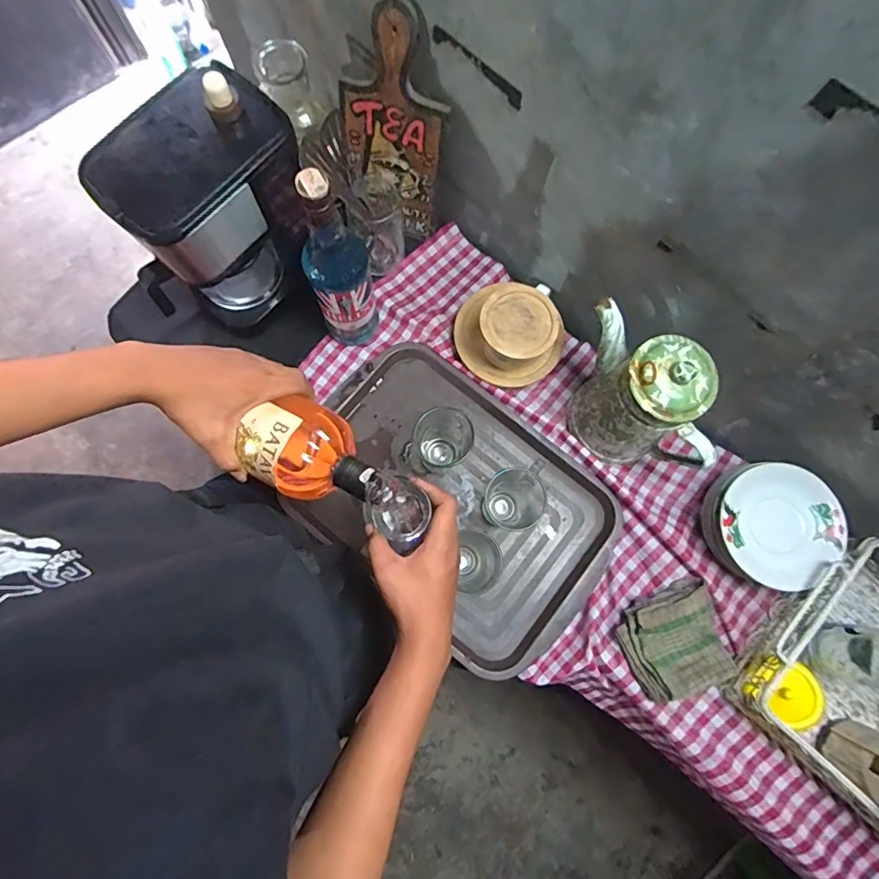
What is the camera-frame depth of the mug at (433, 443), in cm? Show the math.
Edge pixels: (406, 444), (473, 444)
Physical size parallel to the image plane ≈ 9.1 cm
Apparent size = 473 − 406 = 67 px
Focal length ≈ 490 px
Depth = focal length × physical size ÷ apparent size = 490 × 9.1 ÷ 67 = 66.6 cm
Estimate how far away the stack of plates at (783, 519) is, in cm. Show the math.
Edge pixels: (700, 527), (848, 527)
Physical size parallel to the image plane ≈ 18.6 cm
Apparent size = 848 − 700 = 148 px
Depth = focal length × physical size ÷ apparent size = 490 × 18.6 ÷ 148 = 61.6 cm
